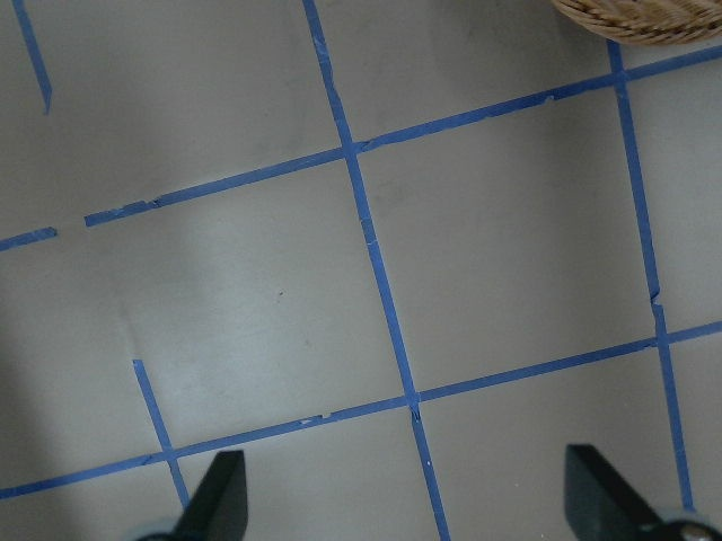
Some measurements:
Distance of pixel x=577, y=366 from camera < 10 inches?
no
Can you tell how far pixel x=615, y=291 is from the camera?
18.7 inches
Which of these two is further from the camera: pixel x=618, y=512, pixel x=125, y=363?
pixel x=125, y=363
What's the length of the vector from pixel x=577, y=366 to pixel x=508, y=229?
5.8 inches
